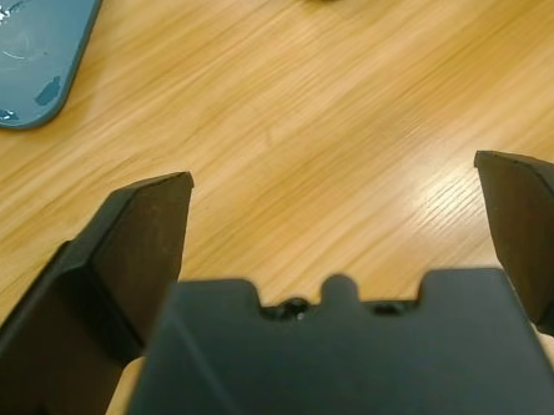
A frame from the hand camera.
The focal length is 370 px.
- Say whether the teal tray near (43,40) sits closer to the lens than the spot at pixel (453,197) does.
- no
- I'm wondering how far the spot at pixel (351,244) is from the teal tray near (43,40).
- approximately 31.6 cm
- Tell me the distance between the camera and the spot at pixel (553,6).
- approximately 30.4 cm
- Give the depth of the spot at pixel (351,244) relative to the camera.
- approximately 29.0 cm
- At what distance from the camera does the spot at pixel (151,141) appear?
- approximately 32.2 cm
